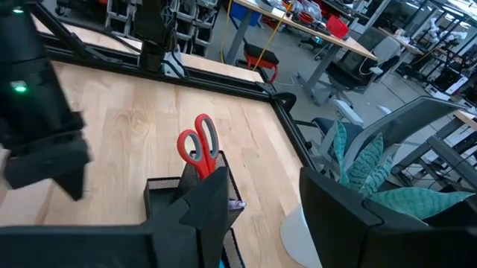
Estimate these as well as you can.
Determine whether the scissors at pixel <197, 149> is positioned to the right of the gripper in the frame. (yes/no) No.
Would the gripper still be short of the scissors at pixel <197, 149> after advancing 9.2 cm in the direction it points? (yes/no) Yes.
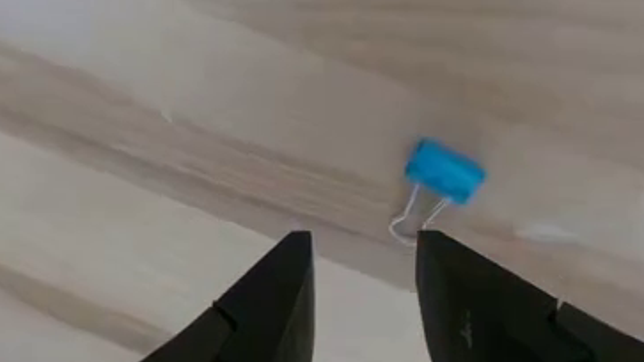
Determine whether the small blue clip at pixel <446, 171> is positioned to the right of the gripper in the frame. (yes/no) Yes.
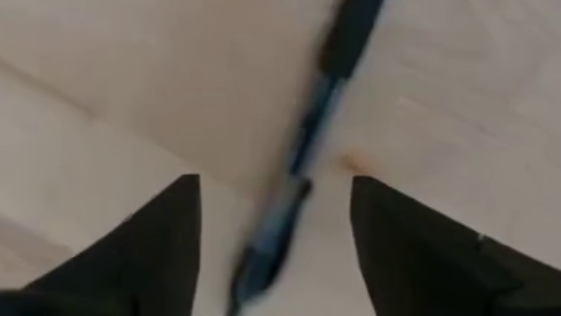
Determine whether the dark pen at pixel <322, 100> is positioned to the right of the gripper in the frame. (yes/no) Yes.
